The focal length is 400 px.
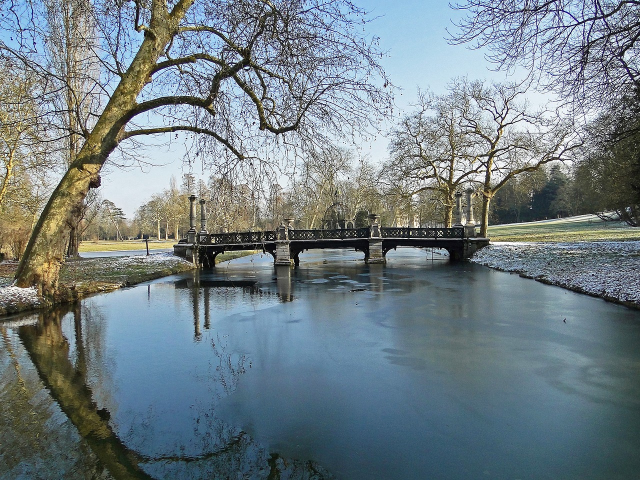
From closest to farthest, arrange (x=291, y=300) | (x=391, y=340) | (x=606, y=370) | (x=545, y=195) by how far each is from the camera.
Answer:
(x=606, y=370), (x=391, y=340), (x=291, y=300), (x=545, y=195)

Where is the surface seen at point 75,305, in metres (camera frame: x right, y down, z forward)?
(-7.48, 2.01, 12.15)

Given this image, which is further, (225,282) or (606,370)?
(225,282)

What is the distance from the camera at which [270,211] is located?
30.9ft

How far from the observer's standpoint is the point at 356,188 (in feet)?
190

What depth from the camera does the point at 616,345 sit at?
22.5 ft

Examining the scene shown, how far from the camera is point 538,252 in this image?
23.6m

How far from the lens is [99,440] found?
3863 millimetres

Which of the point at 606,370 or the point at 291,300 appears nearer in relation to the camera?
the point at 606,370

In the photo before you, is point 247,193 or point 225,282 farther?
point 225,282

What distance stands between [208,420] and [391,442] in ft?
6.45

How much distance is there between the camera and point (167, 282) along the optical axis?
61.7ft

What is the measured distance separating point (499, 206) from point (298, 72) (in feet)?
225

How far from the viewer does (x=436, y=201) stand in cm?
3431

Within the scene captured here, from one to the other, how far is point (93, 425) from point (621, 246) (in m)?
25.3

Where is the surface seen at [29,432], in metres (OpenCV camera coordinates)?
(-2.94, 1.95, 4.03)

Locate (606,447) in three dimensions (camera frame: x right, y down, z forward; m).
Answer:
(2.66, 1.93, 3.70)

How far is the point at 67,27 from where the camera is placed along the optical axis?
11391 mm

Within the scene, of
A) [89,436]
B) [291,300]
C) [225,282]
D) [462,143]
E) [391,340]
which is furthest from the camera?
[462,143]

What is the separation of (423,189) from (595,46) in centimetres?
2482

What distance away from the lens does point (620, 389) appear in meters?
5.04

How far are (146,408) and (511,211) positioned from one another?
8220cm

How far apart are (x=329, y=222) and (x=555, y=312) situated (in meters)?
47.7
